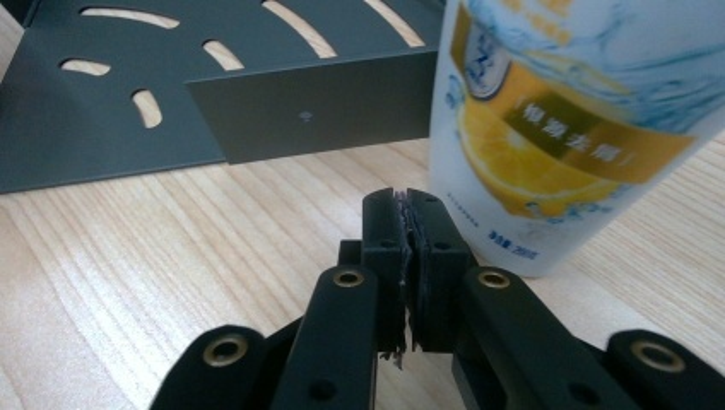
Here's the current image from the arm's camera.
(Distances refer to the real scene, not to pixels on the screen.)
distance from the spot at (x=515, y=236) to the spot at (x=105, y=296) ... 0.125 m
the spot at (x=683, y=253) observed depth ... 0.119 m
camera-to-spot at (x=103, y=158) distance ... 0.141 m
